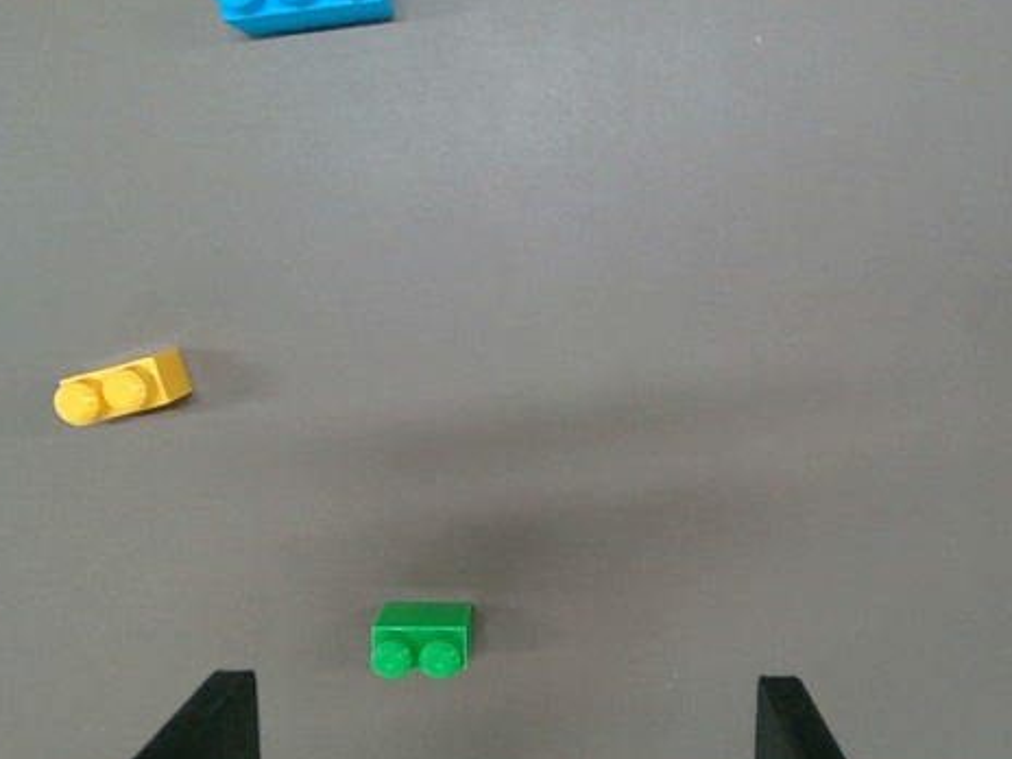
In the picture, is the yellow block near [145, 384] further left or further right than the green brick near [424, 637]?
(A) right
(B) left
B

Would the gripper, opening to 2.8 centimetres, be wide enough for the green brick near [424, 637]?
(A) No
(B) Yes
A

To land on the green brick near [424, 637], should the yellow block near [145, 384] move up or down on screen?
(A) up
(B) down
B

